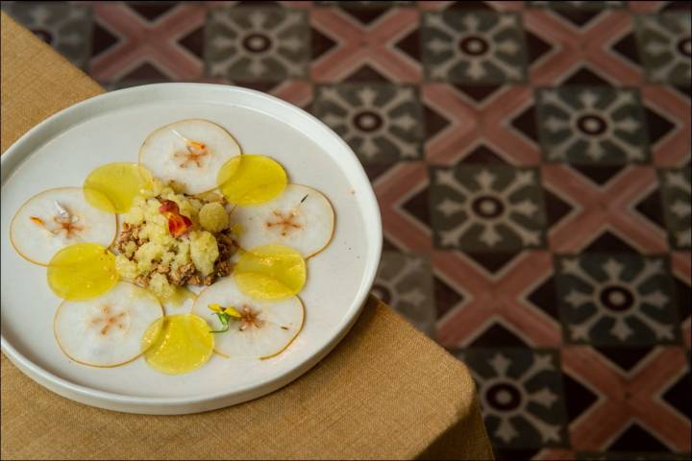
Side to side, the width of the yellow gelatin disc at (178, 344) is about 4.4 cm.
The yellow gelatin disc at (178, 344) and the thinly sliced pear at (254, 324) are 4.9 cm apart.
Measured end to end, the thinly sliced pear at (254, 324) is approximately 6.8 cm.
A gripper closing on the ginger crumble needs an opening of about 7.5 cm.
